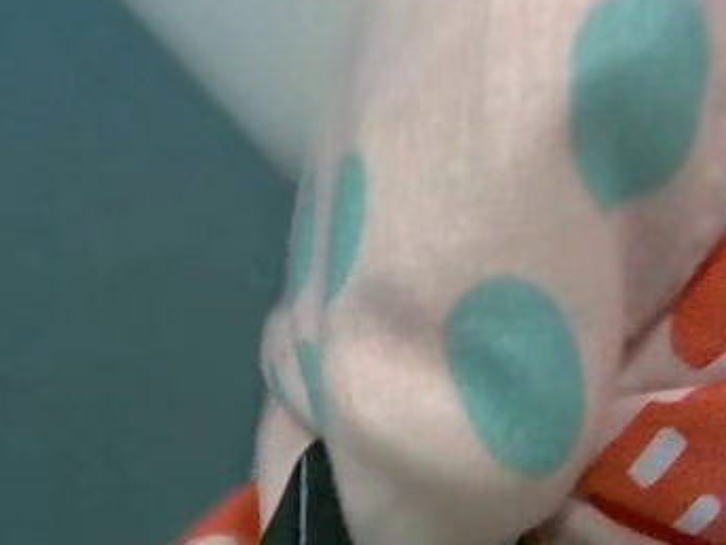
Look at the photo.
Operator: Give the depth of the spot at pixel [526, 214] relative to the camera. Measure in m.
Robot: Approx. 0.065 meters
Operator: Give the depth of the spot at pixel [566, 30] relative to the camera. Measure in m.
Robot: Approx. 0.065 meters
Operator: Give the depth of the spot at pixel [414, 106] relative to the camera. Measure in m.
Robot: Approx. 0.070 meters
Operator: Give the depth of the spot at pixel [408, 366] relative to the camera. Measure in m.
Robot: Approx. 0.068 meters
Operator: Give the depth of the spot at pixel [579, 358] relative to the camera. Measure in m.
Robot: Approx. 0.065 meters
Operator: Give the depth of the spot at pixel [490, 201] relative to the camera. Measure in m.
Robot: Approx. 0.065 meters
